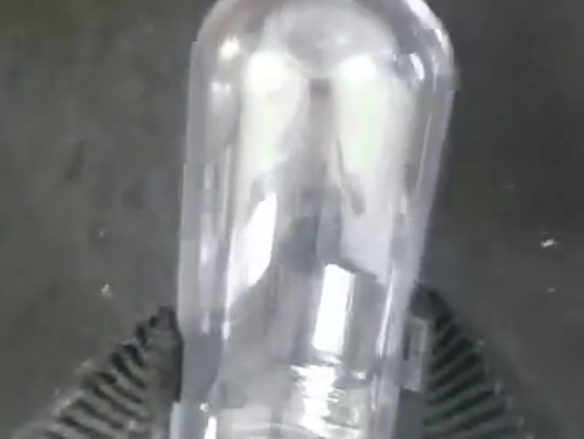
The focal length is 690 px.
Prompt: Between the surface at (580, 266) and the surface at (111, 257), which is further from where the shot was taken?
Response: The surface at (111, 257)

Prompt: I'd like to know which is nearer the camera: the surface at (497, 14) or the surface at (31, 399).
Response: The surface at (497, 14)

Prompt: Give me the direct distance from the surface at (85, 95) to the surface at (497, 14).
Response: 5 in

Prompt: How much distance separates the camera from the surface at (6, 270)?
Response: 9 in

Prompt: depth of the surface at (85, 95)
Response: 8 in

